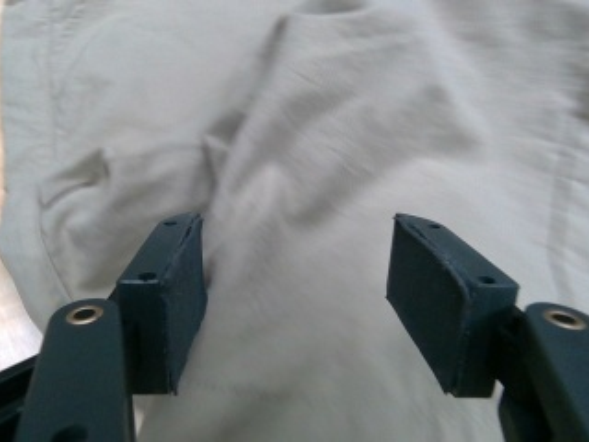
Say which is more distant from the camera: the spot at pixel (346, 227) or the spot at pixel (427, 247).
The spot at pixel (346, 227) is the more distant one.
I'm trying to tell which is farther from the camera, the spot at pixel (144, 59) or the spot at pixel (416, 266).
The spot at pixel (144, 59) is deeper.
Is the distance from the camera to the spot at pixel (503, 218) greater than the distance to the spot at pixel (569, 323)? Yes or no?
Yes
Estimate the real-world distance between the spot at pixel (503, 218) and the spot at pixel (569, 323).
11.8 centimetres
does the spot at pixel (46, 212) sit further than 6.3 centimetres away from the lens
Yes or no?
Yes
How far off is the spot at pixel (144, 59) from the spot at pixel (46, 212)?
Roughly 9.4 centimetres in a straight line.
